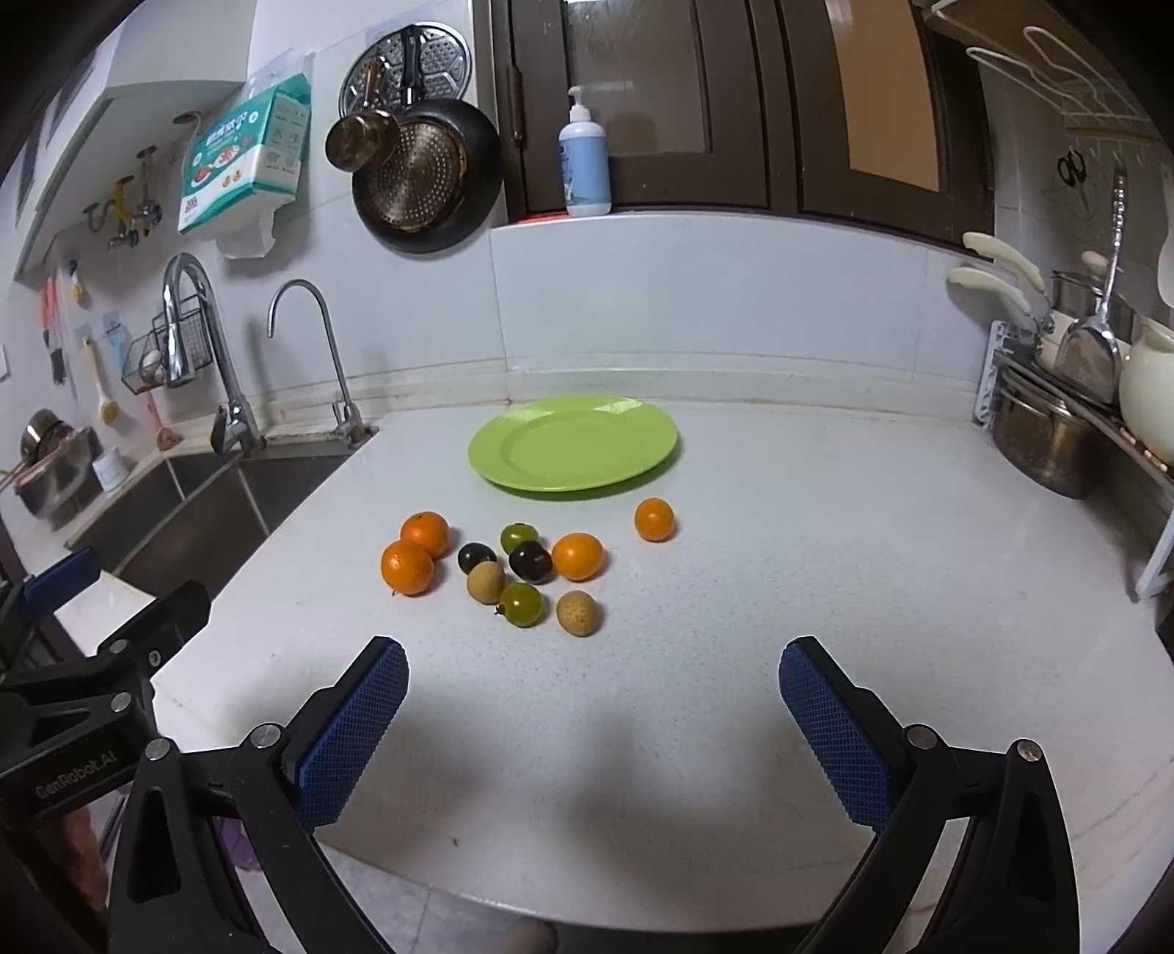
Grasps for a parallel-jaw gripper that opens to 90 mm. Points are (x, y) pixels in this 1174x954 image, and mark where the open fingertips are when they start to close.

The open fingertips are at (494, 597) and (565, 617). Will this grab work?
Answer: No

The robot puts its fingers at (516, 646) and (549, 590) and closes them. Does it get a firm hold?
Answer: Yes

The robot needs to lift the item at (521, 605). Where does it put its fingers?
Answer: [[514, 636], [544, 597]]

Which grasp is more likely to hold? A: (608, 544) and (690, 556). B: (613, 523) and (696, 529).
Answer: B

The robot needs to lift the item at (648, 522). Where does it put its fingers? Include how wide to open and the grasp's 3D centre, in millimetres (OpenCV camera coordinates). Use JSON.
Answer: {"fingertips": [[621, 529], [685, 529]], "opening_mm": 50, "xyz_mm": [47, 19, 351]}

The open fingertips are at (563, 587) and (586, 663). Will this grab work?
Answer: Yes

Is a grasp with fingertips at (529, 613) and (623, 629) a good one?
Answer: No

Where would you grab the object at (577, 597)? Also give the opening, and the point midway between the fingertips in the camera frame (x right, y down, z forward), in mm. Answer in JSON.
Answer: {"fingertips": [[547, 651], [604, 592]], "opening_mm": 60, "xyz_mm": [-11, 73, 280]}

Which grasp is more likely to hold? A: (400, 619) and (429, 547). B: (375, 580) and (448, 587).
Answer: B

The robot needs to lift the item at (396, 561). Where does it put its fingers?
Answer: [[376, 595], [448, 565]]

